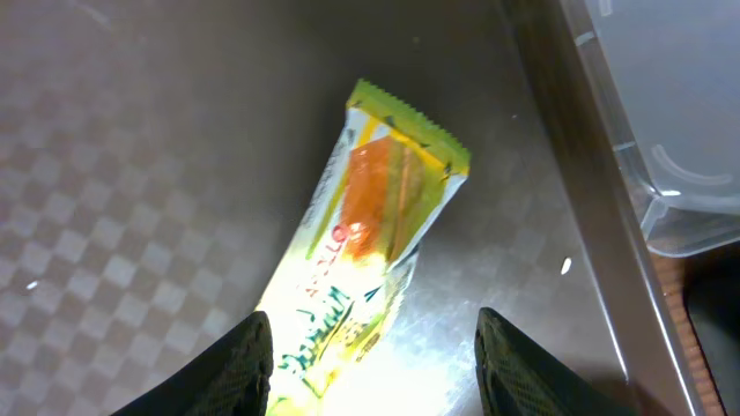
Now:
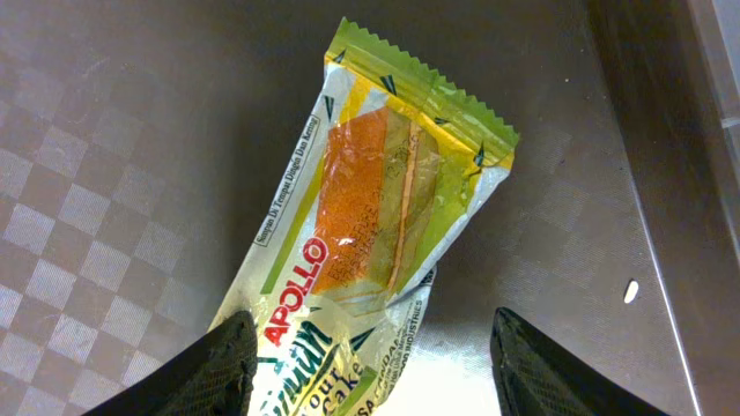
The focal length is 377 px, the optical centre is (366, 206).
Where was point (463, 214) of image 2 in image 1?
[437, 205]
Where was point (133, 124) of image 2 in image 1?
[217, 148]
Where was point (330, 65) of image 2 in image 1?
[351, 109]
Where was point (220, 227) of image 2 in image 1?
[274, 219]
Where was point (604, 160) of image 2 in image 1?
[542, 172]
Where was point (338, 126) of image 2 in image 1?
[356, 149]
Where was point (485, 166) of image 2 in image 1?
[451, 174]
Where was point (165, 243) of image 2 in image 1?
[236, 230]
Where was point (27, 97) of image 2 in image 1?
[148, 131]
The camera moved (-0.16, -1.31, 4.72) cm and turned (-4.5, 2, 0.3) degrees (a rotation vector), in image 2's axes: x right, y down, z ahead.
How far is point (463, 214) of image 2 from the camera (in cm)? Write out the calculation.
Same point in image 1: (437, 205)
Lens distortion: small
Without the rotation = (437, 205) rotated by (4.5, -2, -0.3) degrees = (424, 175)
Disparity in x = 424 − 463 = -39 px
Pixels from centre = 424 − 366 = 58 px
Depth = (focal length × move right − pixels from centre × move ahead) / disparity = (377 × (-0.16) − 58 × 4.72) / (-39) = (-60.32 − 273.76) / (-39) = -334.08 / (-39) = 8.6 cm
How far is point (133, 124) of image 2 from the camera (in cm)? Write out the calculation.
Same point in image 1: (217, 148)
Lens distortion: small
Without the rotation = (217, 148) rotated by (4.5, -2, -0.3) degrees = (199, 117)
Disparity in x = 199 − 133 = 66 px
Pixels from centre = 199 − 366 = -167 px
Depth = (focal length × move right − pixels from centre × move ahead) / disparity = (377 × (-0.16) − (-167) × 4.72) / 66 = (-60.32 − (-788.24)) / 66 = 727.92 / 66 = 11.0 cm
